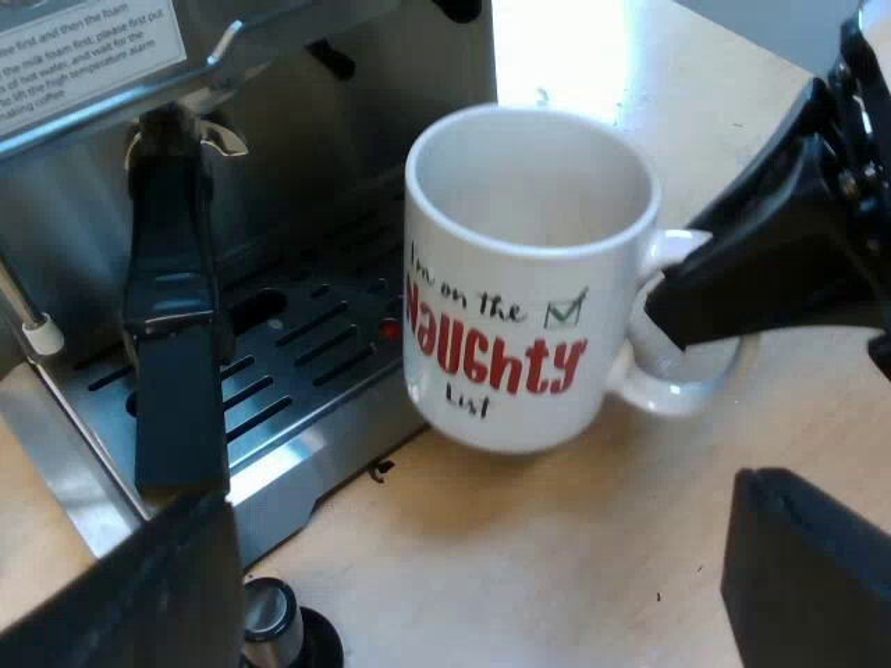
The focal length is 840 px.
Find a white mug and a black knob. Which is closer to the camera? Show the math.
White mug: at (524, 279), depth ≈ 24.6 cm
Black knob: at (272, 619), depth ≈ 30.6 cm
Comparison: 24.6 < 30.6
Answer: white mug
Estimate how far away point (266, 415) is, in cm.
38.1
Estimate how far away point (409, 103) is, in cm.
46.0
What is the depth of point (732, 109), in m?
0.63
